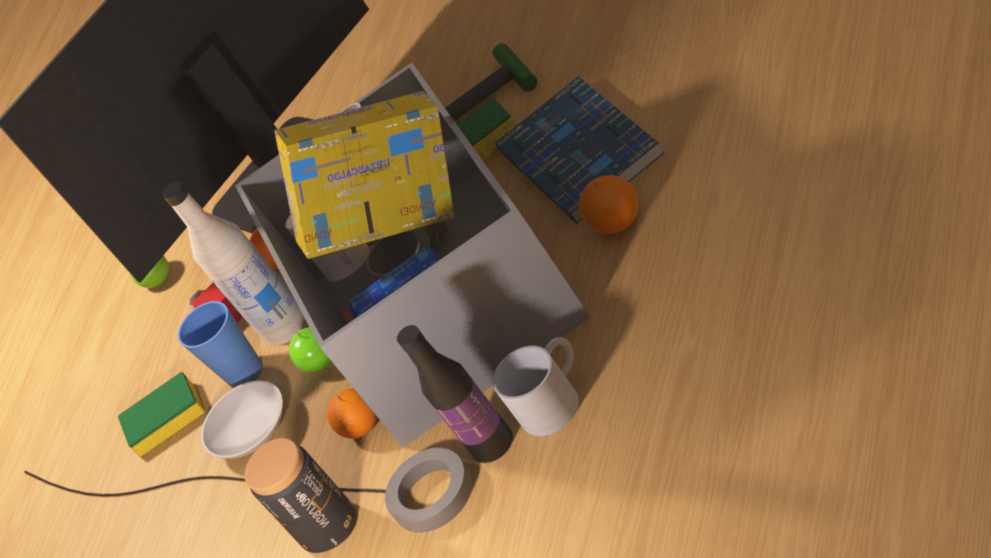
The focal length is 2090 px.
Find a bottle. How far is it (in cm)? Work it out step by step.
Pixel: (457, 399)
Opposite edges: (433, 406), (471, 377)
Span in the image = √((471 - 433)² + (406 - 377)²) = 48 px
Actual span ≈ 5.9 cm
Distance from the camera = focal length · actual span / span in the image = 2090 · 5.9 / 48 = 256.9 cm
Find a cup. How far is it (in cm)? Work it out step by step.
Pixel: (220, 343)
Opposite edges: (193, 309), (241, 384)
Span in the image = √((241 - 193)² + (384 - 309)²) = 89 px
Actual span ≈ 12.6 cm
Distance from the camera = focal length · actual span / span in the image = 2090 · 12.6 / 89 = 295.9 cm
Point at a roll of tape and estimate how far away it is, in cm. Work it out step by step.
Pixel: (442, 506)
Opposite edges: (393, 518), (463, 462)
Span in the image = √((463 - 393)² + (518 - 462)²) = 90 px
Actual span ≈ 11.2 cm
Distance from the camera = focal length · actual span / span in the image = 2090 · 11.2 / 90 = 260.1 cm
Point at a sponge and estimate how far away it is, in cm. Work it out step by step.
Pixel: (161, 414)
Opposite edges: (126, 438), (195, 390)
Span in the image = √((195 - 126)² + (438 - 390)²) = 84 px
Actual span ≈ 11.9 cm
Distance from the camera = focal length · actual span / span in the image = 2090 · 11.9 / 84 = 296.1 cm
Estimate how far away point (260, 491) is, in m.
2.60
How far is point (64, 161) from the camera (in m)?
2.96
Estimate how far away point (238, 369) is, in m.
2.95
